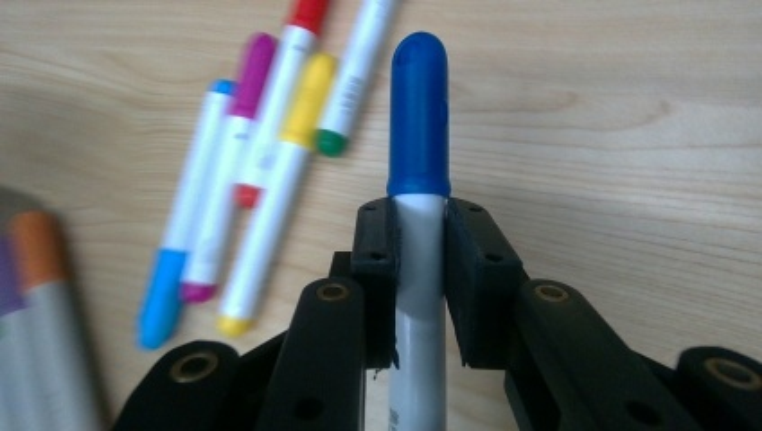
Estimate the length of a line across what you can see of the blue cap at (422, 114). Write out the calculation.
Real span ≈ 1.5 cm
Edge pixels: (390, 114), (448, 114)
Span in pixels = 448 - 390 = 58 px
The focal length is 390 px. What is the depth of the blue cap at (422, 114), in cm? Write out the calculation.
Depth = focal length × real span / span in pixels = 390 × 1.5 / 58 = 10.1 cm
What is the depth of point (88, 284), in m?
0.21
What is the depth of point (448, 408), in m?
0.15
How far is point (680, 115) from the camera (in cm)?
15.0
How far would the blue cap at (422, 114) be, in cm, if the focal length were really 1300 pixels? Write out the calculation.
Depth = focal length × real span / span in pixels = 1300 × 1.5 / 58 = 33.6 cm
